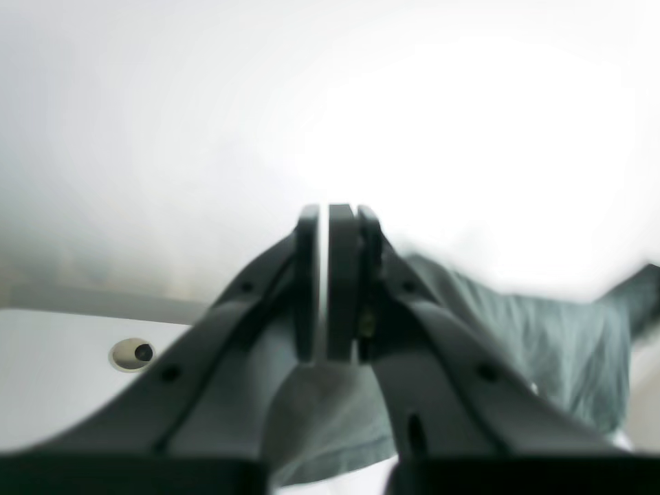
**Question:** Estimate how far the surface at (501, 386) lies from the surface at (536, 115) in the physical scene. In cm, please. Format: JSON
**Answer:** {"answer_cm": 70.5}

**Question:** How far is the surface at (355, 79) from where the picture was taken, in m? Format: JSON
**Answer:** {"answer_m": 0.549}

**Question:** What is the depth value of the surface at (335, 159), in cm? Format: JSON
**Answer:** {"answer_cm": 60.5}

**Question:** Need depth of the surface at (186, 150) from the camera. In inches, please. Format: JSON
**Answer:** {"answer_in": 21.9}

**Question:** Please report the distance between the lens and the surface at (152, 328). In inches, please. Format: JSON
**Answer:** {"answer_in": 26.1}

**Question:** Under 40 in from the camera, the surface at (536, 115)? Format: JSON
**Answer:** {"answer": true}

